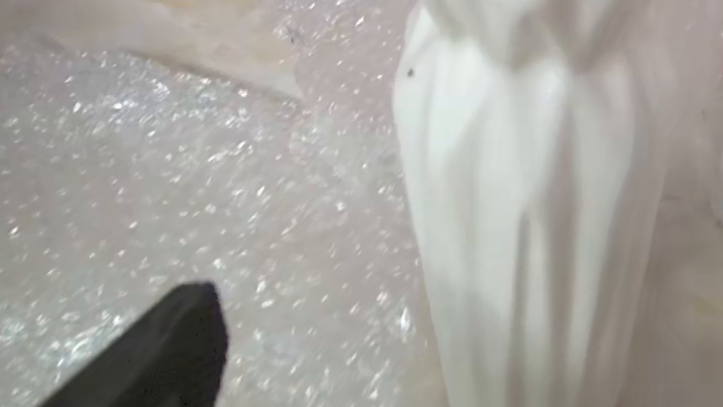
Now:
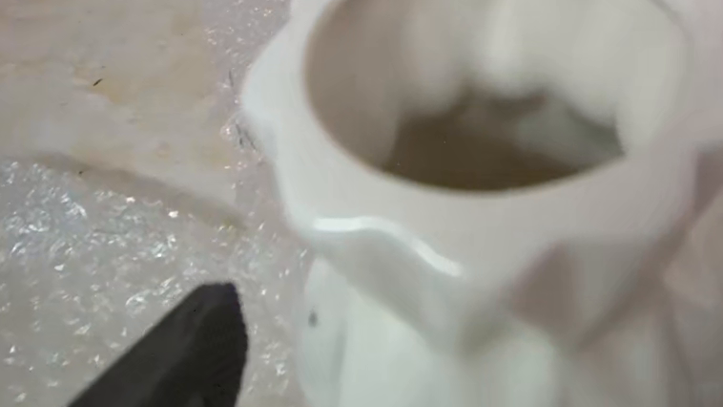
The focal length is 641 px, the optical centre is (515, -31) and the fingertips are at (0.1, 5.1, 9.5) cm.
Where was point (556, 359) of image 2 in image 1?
[566, 74]
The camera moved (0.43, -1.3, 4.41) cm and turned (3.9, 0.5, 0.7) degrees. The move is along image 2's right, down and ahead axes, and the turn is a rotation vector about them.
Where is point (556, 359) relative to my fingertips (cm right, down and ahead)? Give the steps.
Match in image 1: (566, 74)
Lens distortion: small
Corrected for the turn = (566, 74) rotated by (-3.9, -0.5, -0.7) degrees = (563, 119)
Parallax in y = 119 - 359 = -240 px
Pixels from centre = 119 - (-31) = 150 px
Depth = (focal length · move down - pixels from centre · move ahead) / parallax = (641 · (-1.3) - 150 · 4.41) / (-240) = (-833.3 - 661.5) / (-240) = -1494.8 / (-240) = 6.2 cm
Right of the camera ≈ 0.4 cm
Down from the camera ≈ 3.5 cm
From the fingertips = (right, down, depth) - fingertips = (0.4, 3.5, 6.2) - (0.1, 5.1, 9.5) = (0.3, -1.6, -3.3) cm
Is that point where the fingertips would close? no
